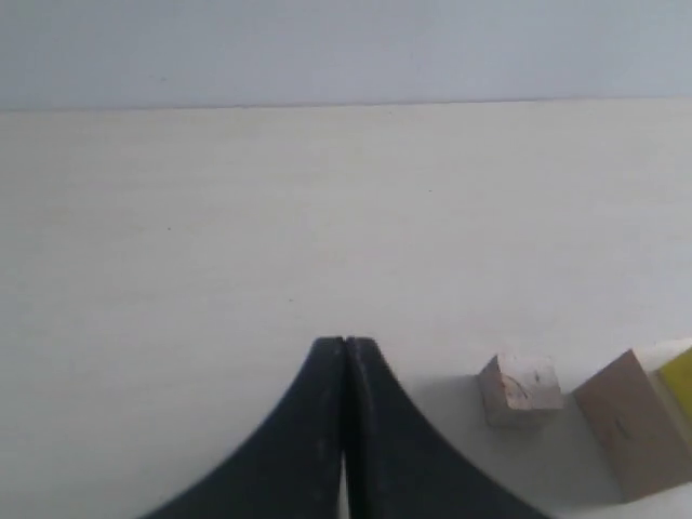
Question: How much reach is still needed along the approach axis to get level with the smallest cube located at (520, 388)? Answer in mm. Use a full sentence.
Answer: The gripper's remaining advance to be level with the smallest cube located at (520, 388) is 200mm.

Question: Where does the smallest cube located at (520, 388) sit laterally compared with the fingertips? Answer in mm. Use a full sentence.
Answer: The sideways correction needed to align the end effector with the smallest cube located at (520, 388) is 117mm to the right.

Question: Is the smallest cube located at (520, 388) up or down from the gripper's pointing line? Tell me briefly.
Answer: Move down.

